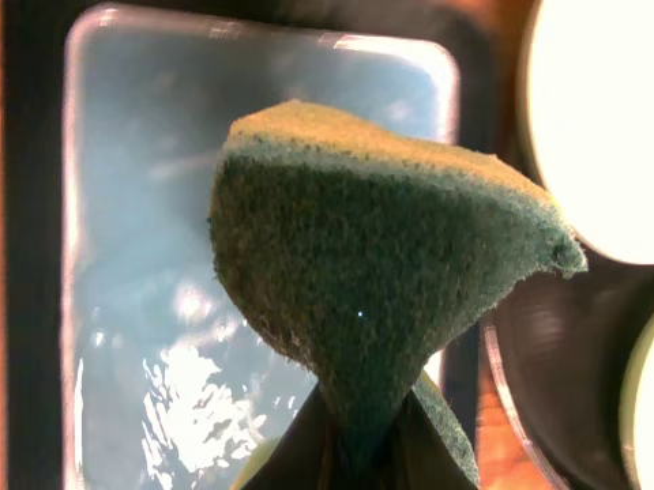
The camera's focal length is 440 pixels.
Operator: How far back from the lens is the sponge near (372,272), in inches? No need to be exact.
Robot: 3 in.
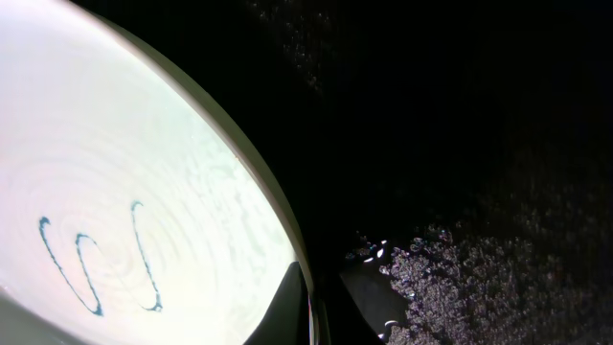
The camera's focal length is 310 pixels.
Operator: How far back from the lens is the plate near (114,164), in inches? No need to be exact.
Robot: 4 in.
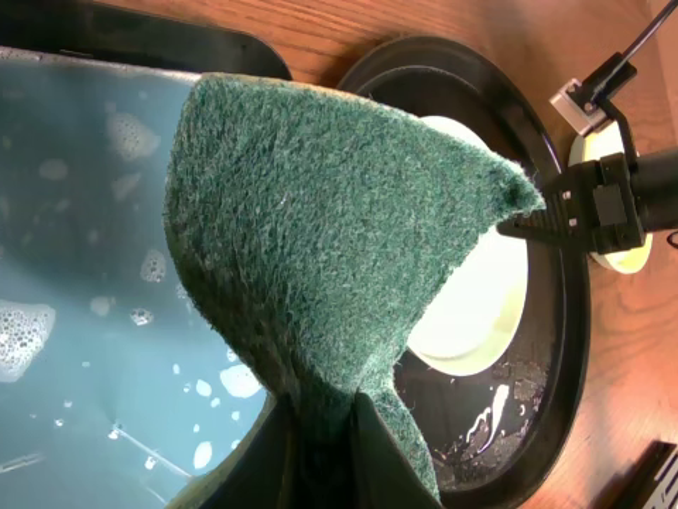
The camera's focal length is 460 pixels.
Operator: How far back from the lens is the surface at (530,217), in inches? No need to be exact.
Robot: 15 in.
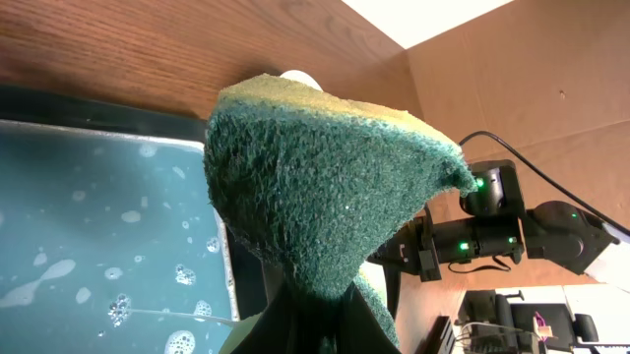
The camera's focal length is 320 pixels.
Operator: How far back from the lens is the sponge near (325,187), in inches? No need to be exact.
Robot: 3 in.
